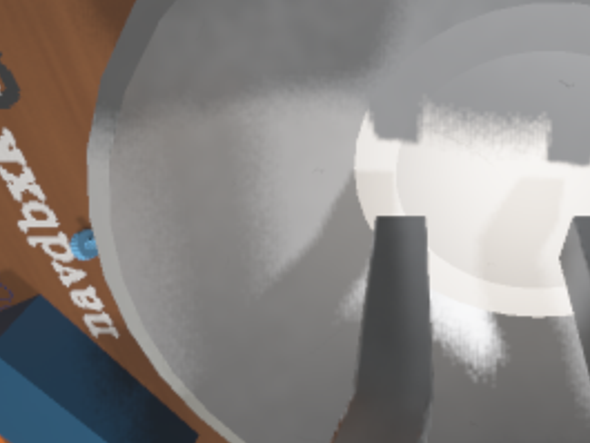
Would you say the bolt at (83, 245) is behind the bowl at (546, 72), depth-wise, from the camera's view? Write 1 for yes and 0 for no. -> 1
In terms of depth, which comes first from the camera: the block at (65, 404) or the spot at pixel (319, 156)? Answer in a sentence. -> Between the block at (65, 404) and the spot at pixel (319, 156), the one that comes first in depth is the spot at pixel (319, 156).
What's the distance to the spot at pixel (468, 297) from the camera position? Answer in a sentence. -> The estimated depth of the spot at pixel (468, 297) from the camera is 0.123 meters.
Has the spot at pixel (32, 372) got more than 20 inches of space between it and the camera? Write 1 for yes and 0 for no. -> 0
